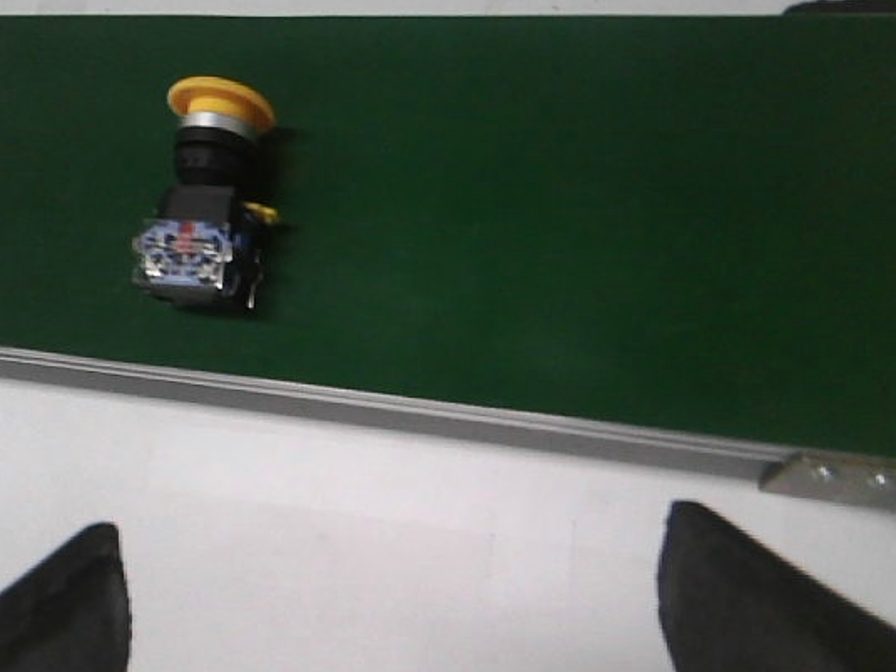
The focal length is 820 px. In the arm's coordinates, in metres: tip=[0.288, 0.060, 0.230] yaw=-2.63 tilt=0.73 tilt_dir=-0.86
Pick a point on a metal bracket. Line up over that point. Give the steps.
Metal bracket: at (823, 477)
Spot straight below the gripper: (506, 623)
Gap right in the image ~ 0.104 m
Gap up in the image ~ 0.039 m
Image right, in the arm's axes = (cos(yaw), sin(yaw)) = (cos(-2.63), sin(-2.63)) = (-0.872, -0.490)
Image up, in the arm's axes = (-sin(yaw), cos(yaw)) = (0.490, -0.872)
Move = gap right * image right + gap up * image up = 0.104 * (-0.872, -0.490) + 0.039 * (0.490, -0.872) = (-0.072, -0.085) m
Goal = tip + move = (0.288, 0.060) + (-0.072, -0.085) = (0.216, -0.025) m
Length of the move = sqrt((-0.072)**2 + (-0.085)**2) = 0.111 m
Lined up before the move (within 0.02 m)? 0.111 >= 0.02, so no
